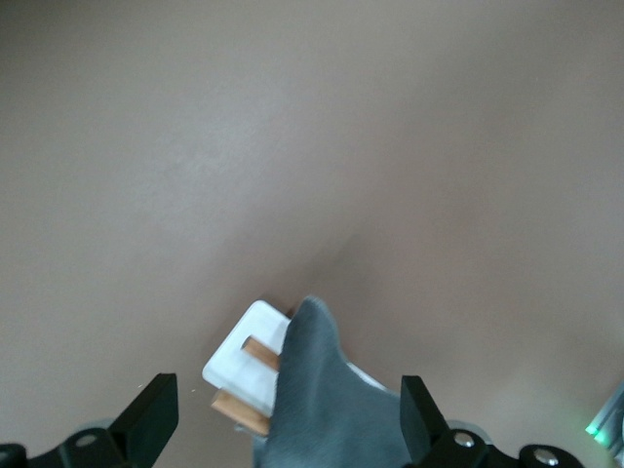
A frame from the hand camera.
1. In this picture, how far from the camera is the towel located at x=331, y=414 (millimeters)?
around 314 mm
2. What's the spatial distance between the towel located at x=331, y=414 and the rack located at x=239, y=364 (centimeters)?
around 14.5 cm
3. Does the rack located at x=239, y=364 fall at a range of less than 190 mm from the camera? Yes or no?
no
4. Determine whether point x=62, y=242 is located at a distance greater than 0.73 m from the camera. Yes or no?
no
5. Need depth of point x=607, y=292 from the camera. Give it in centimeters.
around 54.3 cm
